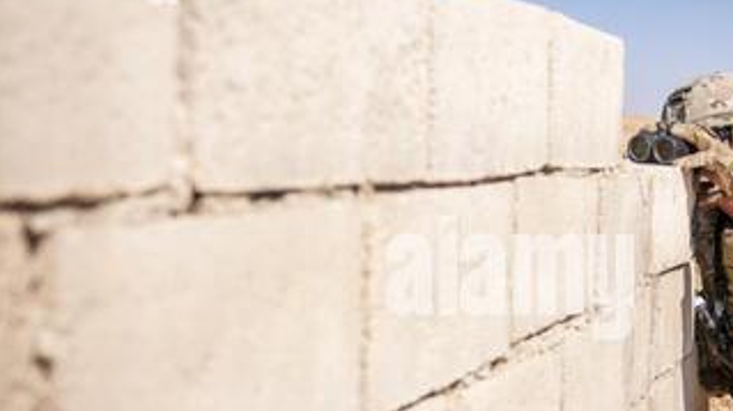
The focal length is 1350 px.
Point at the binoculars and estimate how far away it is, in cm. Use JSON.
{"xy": [658, 148], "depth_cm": 304.8}
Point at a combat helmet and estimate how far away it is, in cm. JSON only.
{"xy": [722, 106], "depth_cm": 326.3}
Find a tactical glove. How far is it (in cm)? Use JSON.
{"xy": [715, 161], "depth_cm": 304.1}
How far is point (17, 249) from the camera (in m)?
1.596
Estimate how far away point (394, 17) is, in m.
1.902
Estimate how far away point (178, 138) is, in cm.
169.3
